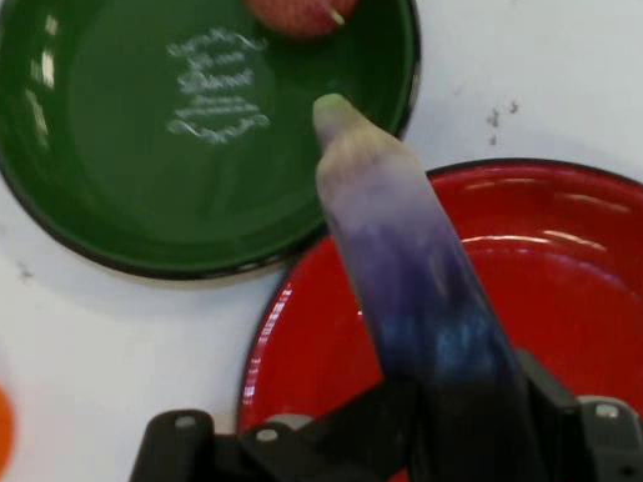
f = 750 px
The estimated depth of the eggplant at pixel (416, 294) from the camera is 0.172 meters.
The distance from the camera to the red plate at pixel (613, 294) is 0.353 meters.
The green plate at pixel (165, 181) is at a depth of 0.398 meters.
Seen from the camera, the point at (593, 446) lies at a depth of 0.117 meters.
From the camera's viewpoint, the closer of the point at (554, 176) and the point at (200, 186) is the point at (554, 176).
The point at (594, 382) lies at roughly 0.348 meters from the camera.
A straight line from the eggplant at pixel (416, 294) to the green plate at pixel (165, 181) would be 0.252 meters long.
